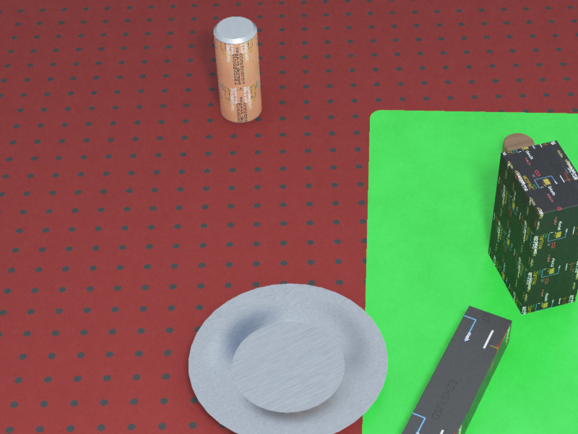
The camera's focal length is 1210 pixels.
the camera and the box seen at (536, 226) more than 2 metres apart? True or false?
false
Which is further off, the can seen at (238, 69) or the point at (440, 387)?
the can seen at (238, 69)
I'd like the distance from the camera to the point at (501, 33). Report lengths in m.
1.66 metres
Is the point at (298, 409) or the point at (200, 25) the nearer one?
the point at (298, 409)
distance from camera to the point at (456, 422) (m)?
1.17 metres
